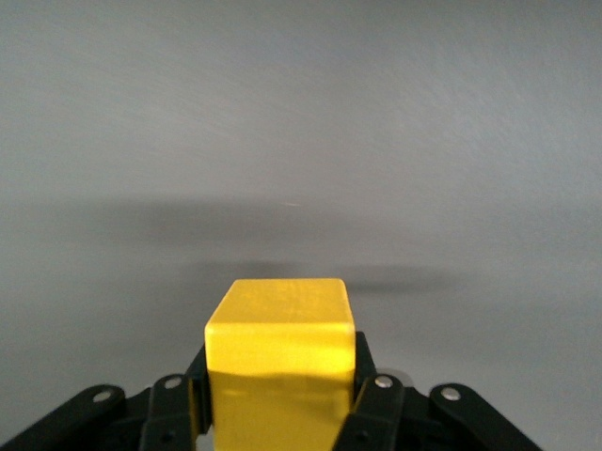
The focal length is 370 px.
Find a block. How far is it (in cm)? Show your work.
Location: (280, 334)
Edges: (208, 365), (354, 365)
Apparent span = 354 - 208 = 146 px
Actual span ≈ 5.0 cm
Distance from the camera = focal length * actual span / apparent span = 370 * 5.0 / 146 = 12.7 cm
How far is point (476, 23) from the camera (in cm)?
20.3
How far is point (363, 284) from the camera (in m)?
0.24
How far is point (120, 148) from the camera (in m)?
0.23
